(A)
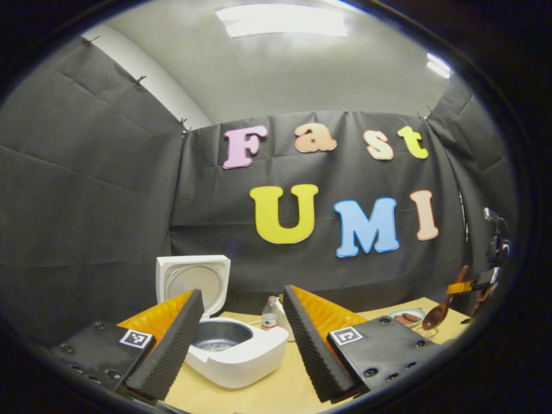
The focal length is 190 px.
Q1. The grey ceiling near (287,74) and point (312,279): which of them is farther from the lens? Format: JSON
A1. {"value": "grey ceiling near (287,74)"}

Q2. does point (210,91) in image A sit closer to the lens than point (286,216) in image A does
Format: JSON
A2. {"value": false}

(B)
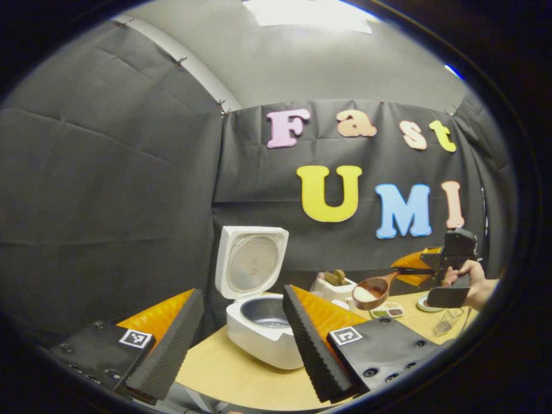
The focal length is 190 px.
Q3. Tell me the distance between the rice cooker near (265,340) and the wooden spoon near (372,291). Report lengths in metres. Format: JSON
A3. {"value_m": 0.299}

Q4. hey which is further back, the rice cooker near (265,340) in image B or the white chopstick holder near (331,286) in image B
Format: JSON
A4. {"value": "white chopstick holder"}

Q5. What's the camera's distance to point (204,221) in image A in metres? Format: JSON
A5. {"value_m": 0.963}

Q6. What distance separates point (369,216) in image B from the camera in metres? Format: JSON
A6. {"value_m": 0.893}

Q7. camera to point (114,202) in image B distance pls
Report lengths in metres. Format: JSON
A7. {"value_m": 0.456}

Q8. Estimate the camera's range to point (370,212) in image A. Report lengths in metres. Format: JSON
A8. {"value_m": 0.896}

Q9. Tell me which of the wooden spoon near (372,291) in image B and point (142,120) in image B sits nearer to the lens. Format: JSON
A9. {"value": "wooden spoon near (372,291) in image B"}

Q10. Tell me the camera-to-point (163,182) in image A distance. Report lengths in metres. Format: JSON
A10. {"value_m": 0.974}

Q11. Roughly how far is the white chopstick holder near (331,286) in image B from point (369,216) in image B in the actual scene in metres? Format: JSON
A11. {"value_m": 0.474}

